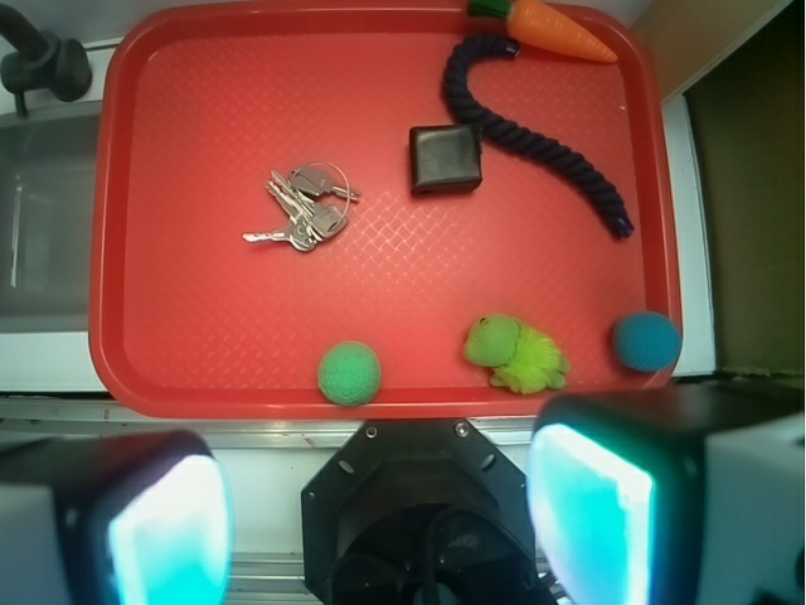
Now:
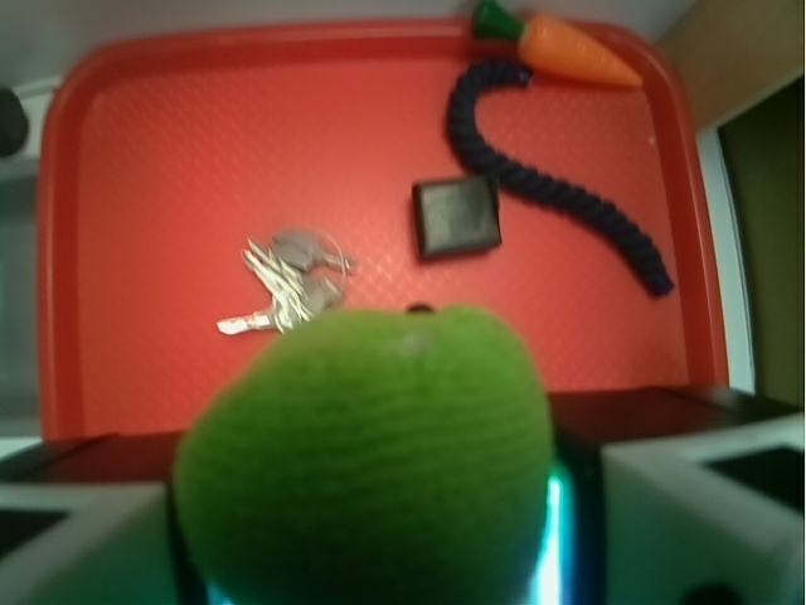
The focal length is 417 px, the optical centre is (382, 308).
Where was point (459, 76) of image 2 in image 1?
[455, 46]
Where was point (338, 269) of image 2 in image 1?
[344, 198]
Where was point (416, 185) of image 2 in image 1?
[412, 130]
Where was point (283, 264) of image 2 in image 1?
[299, 192]
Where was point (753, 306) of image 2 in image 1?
[713, 257]
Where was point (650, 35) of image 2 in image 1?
[627, 19]
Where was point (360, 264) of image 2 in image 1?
[363, 195]
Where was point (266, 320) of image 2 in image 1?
[282, 235]
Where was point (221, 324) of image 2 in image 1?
[244, 236]
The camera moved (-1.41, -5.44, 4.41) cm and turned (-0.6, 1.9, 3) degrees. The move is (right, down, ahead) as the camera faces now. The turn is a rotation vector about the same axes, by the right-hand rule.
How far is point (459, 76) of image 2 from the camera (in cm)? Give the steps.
Same point in image 1: (455, 46)
Lens distortion: too large to triangulate
Estimated depth ≈ 25.1 cm
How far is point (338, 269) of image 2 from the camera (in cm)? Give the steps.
Same point in image 1: (344, 198)
Lens distortion: small
With the camera's turn undone = (344, 198) rotated by (0.6, -1.9, -3) degrees = (324, 195)
Parallax in y = 195 - 269 = -74 px
Pixels from centre = 195 - 308 = -113 px
Depth = (focal length * move down - pixels from centre * move ahead) / parallax = (417 * (-5.44) - (-113) * 4.41) / (-74) = (-2268.48 - (-498.33)) / (-74) = -1770.15 / (-74) = 23.9 cm
